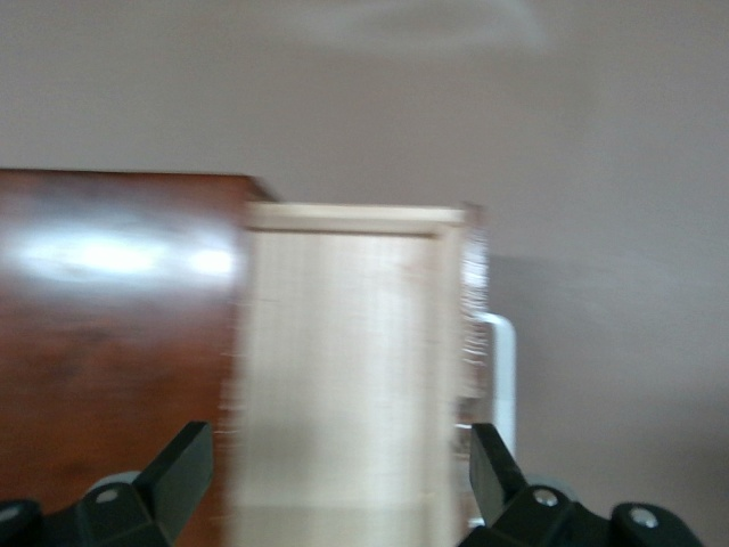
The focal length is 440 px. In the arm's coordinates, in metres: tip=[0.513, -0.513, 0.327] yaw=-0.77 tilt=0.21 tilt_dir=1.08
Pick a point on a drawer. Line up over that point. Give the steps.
Drawer: at (342, 366)
Where the gripper would land: (371, 380)
Error right in the picture ≈ -0.025 m
Error up in the picture ≈ 0.012 m
Picture right, in the arm's axes = (cos(yaw), sin(yaw)) = (cos(-0.77), sin(-0.77)) = (0.718, -0.696)
Picture up, in the arm's axes = (-sin(yaw), cos(yaw)) = (0.696, 0.718)
Move = error right × picture right + error up × picture up = -0.025 × (0.718, -0.696) + 0.012 × (0.696, 0.718) = (-0.010, 0.026) m
Goal = tip + move = (0.513, -0.513) + (-0.010, 0.026) = (0.503, -0.487) m
Distance to move = √((-0.010)² + 0.026²) = 0.028 m
Lined up before moving (within 0.02 m)? 0.028 ≥ 0.02, so no
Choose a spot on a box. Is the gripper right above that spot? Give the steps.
Box: at (114, 342)
Where the gripper would land: (371, 380)
Error right in the picture ≈ -0.171 m
Error up in the picture ≈ 0.037 m
Picture right, in the arm's axes = (cos(yaw), sin(yaw)) = (cos(-0.77), sin(-0.77)) = (0.718, -0.696)
Picture up, in the arm's axes = (-sin(yaw), cos(yaw)) = (0.696, 0.718)
Move = error right × picture right + error up × picture up = -0.171 × (0.718, -0.696) + 0.037 × (0.696, 0.718) = (-0.097, 0.146) m
Goal = tip + move = (0.513, -0.513) + (-0.097, 0.146) = (0.416, -0.367) m
Distance to move = √((-0.097)² + 0.146²) = 0.175 m
Lined up (within 0.02 m)? 0.175 ≥ 0.02, so no
